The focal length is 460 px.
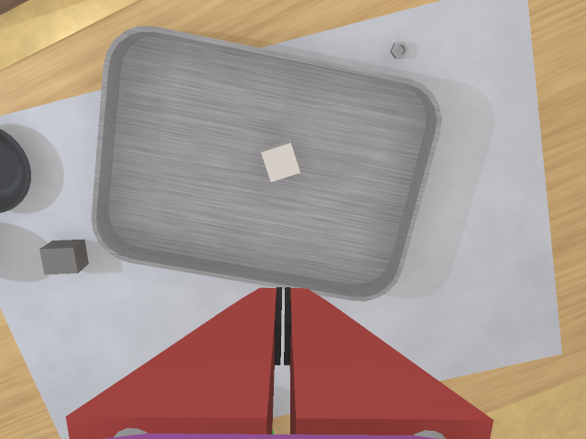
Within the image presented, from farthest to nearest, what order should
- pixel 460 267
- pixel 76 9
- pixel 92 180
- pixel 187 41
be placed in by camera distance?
pixel 76 9 → pixel 460 267 → pixel 92 180 → pixel 187 41

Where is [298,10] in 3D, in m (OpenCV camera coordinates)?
(0.004, -0.181, 0.399)

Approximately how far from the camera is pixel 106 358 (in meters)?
0.488

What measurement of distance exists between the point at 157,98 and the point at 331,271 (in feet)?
0.760

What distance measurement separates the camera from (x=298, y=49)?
1.338 ft

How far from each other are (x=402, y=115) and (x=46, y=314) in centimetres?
40.4

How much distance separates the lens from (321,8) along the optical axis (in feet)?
1.310

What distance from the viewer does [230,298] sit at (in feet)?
1.549

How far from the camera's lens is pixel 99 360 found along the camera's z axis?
0.489 m

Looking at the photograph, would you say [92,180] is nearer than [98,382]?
Yes

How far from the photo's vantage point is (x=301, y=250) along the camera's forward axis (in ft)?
1.495

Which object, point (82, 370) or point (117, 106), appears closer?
point (117, 106)

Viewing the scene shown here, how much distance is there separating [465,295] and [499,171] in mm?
131

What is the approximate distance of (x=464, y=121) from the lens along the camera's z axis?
0.427 meters

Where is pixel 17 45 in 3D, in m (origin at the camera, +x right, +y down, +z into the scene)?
(-0.697, -0.442, 1.172)

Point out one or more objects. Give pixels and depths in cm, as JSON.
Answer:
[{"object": "cube", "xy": [280, 160], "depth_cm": 40.4}, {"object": "block", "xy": [64, 256], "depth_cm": 43.0}, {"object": "tray", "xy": [215, 177], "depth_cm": 43.5}, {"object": "nut", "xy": [404, 49], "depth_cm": 40.6}]

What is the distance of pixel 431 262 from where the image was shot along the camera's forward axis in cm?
46.5

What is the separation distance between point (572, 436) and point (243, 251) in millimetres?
1606
